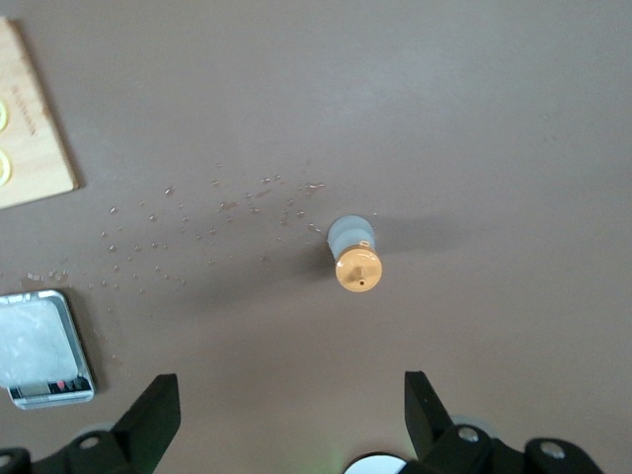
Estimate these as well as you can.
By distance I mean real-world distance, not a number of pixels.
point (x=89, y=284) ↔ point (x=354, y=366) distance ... 46 cm
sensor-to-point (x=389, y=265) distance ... 60 cm
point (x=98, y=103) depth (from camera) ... 55 cm
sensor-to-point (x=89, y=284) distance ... 62 cm
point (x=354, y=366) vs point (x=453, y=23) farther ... point (x=354, y=366)
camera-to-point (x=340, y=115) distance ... 55 cm
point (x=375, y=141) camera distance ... 56 cm
